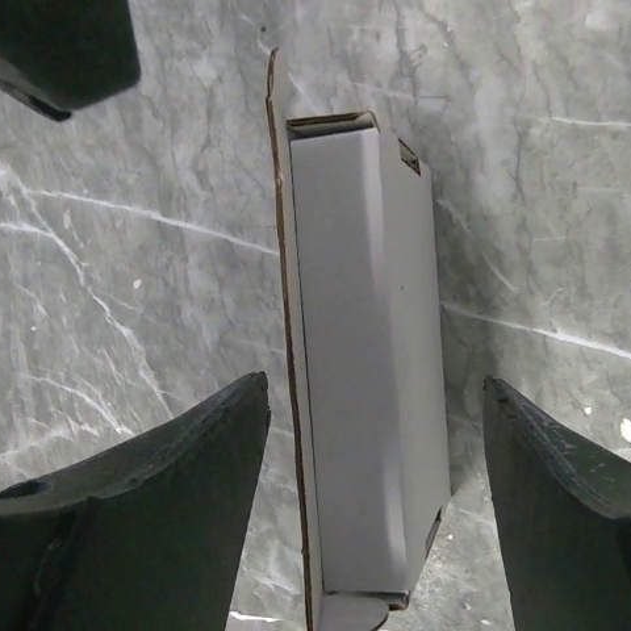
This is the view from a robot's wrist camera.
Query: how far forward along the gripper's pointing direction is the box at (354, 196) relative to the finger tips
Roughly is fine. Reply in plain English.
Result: The along-axis distance from the fingertips to the box at (354, 196) works out to 3 cm.
